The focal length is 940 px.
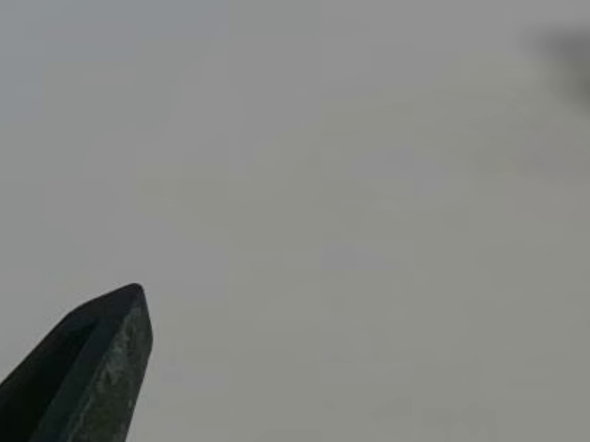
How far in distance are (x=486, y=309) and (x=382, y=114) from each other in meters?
0.101

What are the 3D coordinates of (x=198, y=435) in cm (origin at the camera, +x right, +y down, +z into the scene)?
(-2.3, 5.2, 22.7)

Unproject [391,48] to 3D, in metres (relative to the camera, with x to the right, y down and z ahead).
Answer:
(0.038, -0.066, 0.367)

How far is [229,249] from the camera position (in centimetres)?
28.1

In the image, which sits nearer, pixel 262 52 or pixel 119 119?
pixel 119 119

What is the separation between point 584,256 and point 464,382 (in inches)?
2.46

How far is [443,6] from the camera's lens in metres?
0.393

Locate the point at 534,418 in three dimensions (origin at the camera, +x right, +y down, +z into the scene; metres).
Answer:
(0.060, 0.049, 0.223)

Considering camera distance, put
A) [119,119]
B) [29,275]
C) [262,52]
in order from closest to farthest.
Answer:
[29,275]
[119,119]
[262,52]

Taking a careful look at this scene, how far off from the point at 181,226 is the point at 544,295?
11.1cm

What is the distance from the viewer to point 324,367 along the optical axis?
24.1 centimetres

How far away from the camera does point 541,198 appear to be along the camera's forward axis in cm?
29.0

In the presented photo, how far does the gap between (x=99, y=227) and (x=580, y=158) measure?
156 millimetres

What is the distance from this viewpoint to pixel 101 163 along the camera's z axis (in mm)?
319

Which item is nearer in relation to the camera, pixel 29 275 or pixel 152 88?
pixel 29 275

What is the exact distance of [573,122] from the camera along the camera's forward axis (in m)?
0.322

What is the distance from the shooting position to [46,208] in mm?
302

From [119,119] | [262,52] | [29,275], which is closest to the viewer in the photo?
[29,275]

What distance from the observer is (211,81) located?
355 mm

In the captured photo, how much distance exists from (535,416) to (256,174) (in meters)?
0.128

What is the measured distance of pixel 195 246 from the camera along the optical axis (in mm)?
283

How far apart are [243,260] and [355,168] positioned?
0.181 ft
